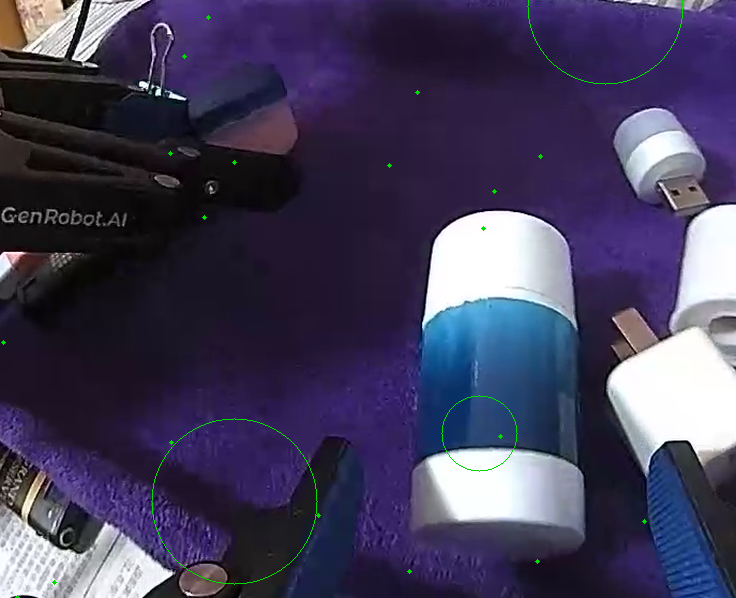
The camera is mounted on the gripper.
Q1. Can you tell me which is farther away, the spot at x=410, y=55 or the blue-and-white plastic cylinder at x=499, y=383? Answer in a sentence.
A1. Of the spot at x=410, y=55 and the blue-and-white plastic cylinder at x=499, y=383, the camera is farther from the spot at x=410, y=55.

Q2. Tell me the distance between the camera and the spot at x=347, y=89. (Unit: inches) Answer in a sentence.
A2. From the viewpoint of this photo, the spot at x=347, y=89 is 10.1 in away.

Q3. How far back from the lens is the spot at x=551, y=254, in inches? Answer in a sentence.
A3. The camera is separated from the spot at x=551, y=254 by 5.8 in.

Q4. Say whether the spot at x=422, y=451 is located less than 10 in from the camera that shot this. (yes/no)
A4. Yes.

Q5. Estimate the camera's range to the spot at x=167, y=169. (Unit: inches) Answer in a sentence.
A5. The spot at x=167, y=169 appears at a camera distance of 6.9 in.

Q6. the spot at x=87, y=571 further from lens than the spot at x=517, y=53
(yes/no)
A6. No.

